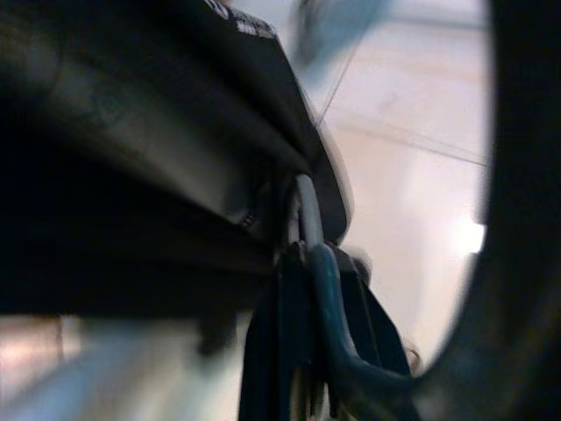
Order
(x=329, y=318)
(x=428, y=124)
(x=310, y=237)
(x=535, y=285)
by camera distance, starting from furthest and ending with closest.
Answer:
(x=428, y=124)
(x=310, y=237)
(x=329, y=318)
(x=535, y=285)

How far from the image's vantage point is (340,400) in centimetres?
6.7

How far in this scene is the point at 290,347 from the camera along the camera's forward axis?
7.1cm

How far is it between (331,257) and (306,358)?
2.9cm

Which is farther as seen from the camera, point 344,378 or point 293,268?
point 293,268

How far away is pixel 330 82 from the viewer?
83.3 centimetres

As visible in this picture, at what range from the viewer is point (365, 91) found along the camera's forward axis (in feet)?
2.63

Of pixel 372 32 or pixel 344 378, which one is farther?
pixel 372 32

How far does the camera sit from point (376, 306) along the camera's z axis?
83 millimetres

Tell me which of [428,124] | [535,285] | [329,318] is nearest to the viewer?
[535,285]

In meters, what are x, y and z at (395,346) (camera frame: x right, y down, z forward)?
(0.023, 0.027, 0.070)

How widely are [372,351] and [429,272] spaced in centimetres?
64.7

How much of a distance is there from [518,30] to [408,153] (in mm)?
729

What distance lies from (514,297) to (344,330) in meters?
0.03

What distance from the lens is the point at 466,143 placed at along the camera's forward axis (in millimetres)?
700

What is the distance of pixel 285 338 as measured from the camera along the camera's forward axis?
72 millimetres

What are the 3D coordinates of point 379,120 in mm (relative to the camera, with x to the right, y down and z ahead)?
(213, -185, 773)

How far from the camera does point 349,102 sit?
80.6 centimetres

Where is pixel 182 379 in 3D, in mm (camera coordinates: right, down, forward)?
(-202, 360, 750)

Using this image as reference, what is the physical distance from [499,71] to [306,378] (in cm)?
6.1

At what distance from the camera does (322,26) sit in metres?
0.88

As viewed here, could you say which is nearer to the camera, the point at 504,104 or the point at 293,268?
the point at 504,104

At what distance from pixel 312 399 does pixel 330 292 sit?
2.1 centimetres
